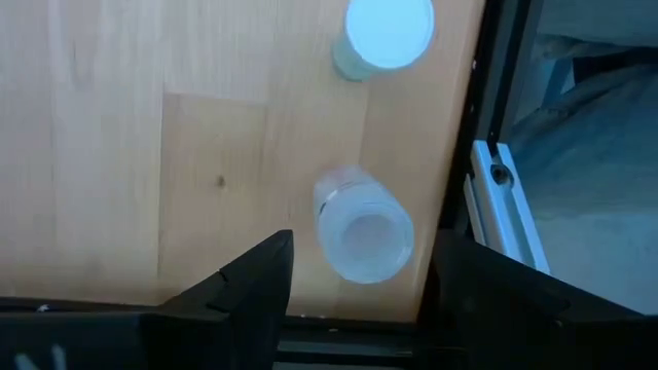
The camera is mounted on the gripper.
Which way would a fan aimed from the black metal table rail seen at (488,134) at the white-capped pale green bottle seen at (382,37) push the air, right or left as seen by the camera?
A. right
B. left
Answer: B
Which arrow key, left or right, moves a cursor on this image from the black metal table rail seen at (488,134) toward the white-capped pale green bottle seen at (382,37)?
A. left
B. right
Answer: A
